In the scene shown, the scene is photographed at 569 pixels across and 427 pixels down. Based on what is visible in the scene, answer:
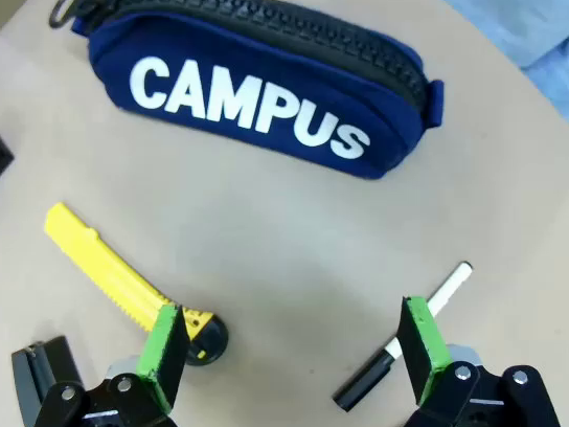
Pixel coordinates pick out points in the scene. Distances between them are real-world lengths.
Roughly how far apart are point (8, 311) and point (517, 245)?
400 mm

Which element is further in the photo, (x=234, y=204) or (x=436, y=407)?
(x=234, y=204)

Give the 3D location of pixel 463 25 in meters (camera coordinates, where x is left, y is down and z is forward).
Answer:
(-0.166, -0.172, 0.294)

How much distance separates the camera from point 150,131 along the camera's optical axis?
24.3 cm

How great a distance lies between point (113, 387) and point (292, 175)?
189 mm

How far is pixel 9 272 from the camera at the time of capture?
0.715 ft

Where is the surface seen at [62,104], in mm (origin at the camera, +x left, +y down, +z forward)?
(160, -79, 235)

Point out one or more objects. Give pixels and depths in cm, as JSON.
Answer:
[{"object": "knife", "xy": [122, 279], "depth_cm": 22.2}, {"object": "pouch", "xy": [270, 92], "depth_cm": 21.4}, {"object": "marker pen", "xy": [365, 380], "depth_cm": 24.3}]

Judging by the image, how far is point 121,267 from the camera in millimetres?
224

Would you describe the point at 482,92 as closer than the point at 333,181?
No

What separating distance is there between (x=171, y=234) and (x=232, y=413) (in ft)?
0.422

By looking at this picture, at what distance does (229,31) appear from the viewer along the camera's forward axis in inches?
6.75

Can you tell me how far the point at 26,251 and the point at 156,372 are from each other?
7.45 inches

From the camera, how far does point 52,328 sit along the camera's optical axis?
0.721 feet

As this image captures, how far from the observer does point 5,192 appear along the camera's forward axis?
22.2 centimetres

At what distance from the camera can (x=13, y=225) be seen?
0.221 metres

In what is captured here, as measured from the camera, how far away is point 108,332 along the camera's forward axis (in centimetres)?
22.6
